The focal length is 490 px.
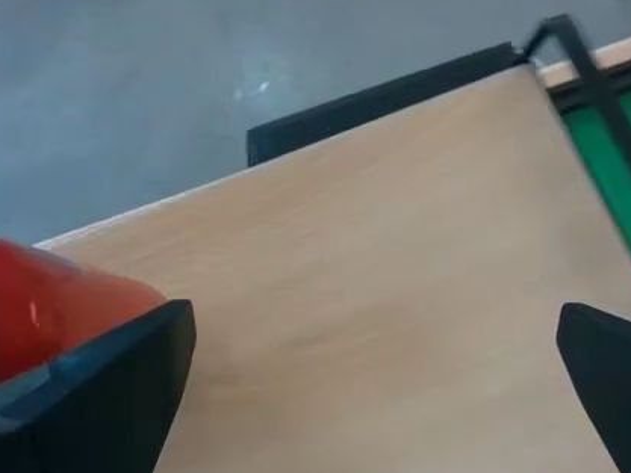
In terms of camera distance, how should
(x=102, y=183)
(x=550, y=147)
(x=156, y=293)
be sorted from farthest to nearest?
(x=102, y=183) → (x=550, y=147) → (x=156, y=293)

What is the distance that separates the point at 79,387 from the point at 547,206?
20.8cm

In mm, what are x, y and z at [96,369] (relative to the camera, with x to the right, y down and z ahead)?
(-32, 19, 73)

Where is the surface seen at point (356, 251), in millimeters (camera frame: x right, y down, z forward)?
(18, 7, 216)

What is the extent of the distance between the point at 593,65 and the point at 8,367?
8.77 inches

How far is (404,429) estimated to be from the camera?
0.201m

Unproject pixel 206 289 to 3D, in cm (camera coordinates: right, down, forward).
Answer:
(-4.7, 2.3, 21.2)

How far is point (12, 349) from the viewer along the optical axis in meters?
0.101

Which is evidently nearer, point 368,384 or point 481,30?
point 368,384

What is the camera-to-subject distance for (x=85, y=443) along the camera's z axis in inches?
2.70

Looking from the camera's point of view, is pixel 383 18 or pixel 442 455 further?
pixel 383 18

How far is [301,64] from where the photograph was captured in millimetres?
1285

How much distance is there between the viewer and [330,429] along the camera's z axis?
0.202 metres

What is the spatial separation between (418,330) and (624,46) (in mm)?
330

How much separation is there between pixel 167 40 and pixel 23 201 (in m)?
0.549

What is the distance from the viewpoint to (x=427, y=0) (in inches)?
51.88

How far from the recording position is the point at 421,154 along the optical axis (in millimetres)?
225

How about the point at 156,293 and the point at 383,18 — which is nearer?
the point at 156,293

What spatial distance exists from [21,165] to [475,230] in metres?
1.311

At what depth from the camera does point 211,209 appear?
21.9 centimetres

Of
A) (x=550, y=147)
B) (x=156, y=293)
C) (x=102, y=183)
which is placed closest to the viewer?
(x=156, y=293)

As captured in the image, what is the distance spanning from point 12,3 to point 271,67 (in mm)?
731

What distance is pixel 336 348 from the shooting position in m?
0.208
